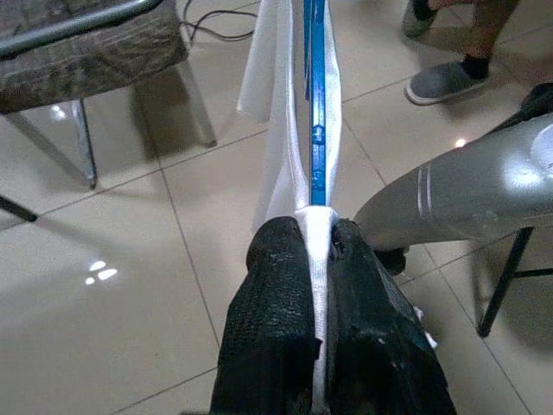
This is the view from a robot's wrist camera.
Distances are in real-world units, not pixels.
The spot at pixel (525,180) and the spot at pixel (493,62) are 46 in apart.
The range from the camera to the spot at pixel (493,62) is 47 in.
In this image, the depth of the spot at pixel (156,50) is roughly 27 in.
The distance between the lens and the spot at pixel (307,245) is 3 in.
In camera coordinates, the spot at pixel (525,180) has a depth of 11 in.
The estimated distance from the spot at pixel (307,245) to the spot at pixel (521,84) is 55 in.
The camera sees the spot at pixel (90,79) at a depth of 27 in.
